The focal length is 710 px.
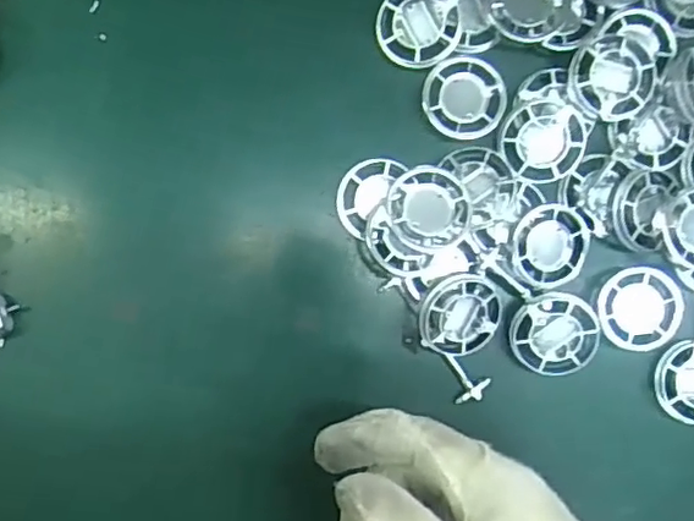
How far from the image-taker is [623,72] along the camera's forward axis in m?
0.34

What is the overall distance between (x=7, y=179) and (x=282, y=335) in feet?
0.49

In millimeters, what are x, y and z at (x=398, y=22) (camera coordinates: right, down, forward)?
(24, -111, 336)

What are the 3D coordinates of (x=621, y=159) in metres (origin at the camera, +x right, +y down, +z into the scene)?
(0.130, -0.048, 0.347)

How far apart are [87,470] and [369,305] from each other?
0.509ft

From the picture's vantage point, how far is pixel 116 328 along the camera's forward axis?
0.34 m

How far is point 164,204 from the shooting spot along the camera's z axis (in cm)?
34.5

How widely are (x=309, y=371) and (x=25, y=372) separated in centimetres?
13.4

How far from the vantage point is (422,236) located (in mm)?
316

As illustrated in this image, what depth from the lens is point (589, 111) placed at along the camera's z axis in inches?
13.54

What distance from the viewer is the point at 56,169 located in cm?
33.7

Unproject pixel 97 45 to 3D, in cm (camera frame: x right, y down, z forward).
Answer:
(-11.9, -10.2, 33.3)

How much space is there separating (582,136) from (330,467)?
0.19 metres

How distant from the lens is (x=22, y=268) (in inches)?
12.93

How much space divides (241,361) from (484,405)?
0.388ft

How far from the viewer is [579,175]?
34.8 centimetres

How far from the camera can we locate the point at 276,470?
33.7 centimetres

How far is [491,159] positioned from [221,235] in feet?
0.44
